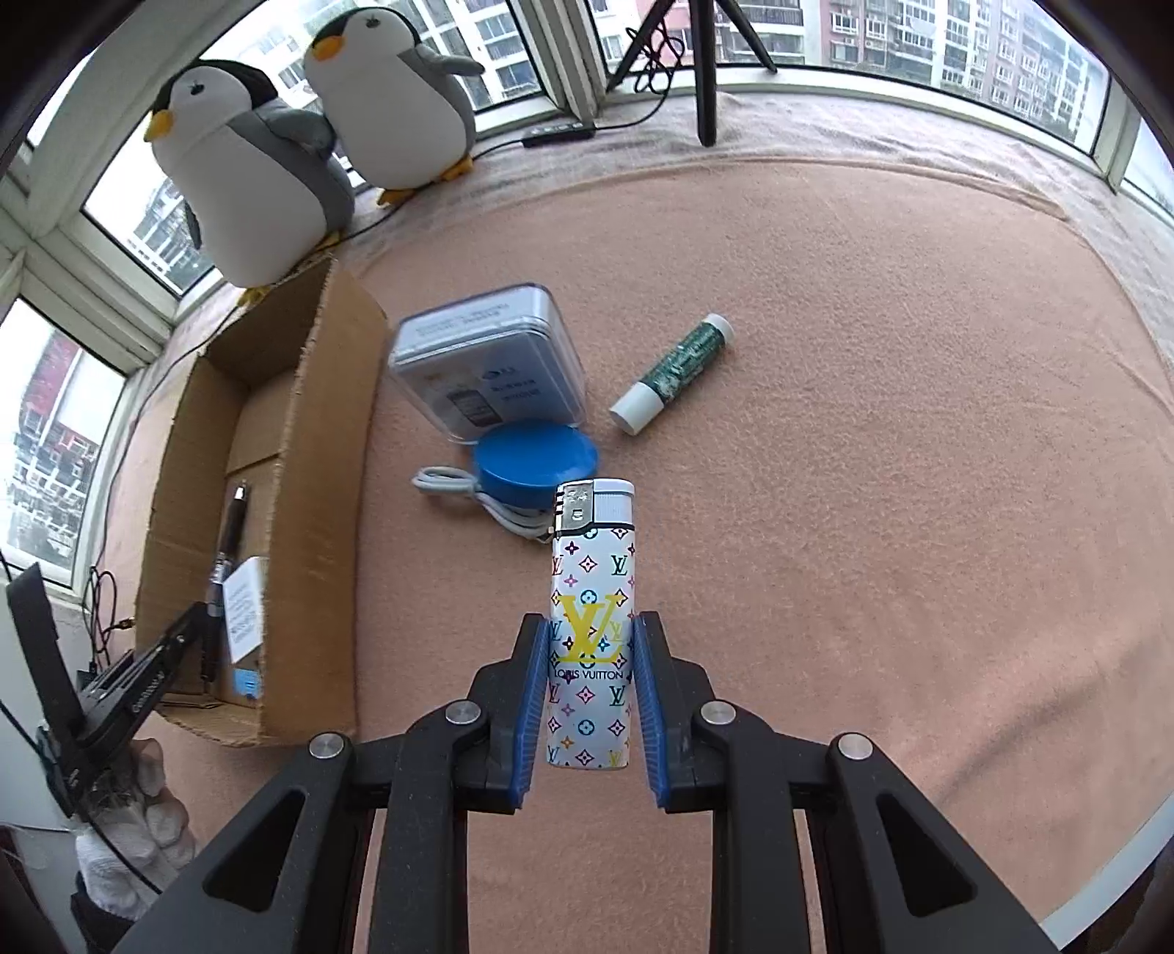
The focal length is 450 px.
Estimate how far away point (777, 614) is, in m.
0.160
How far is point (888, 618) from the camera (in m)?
0.147
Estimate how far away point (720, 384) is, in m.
0.197
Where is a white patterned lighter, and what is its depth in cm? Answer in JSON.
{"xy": [593, 561], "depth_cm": 12.1}
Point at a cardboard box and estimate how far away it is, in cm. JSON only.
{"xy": [275, 405], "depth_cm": 26.7}
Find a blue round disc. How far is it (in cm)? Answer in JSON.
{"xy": [523, 461], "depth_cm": 17.3}
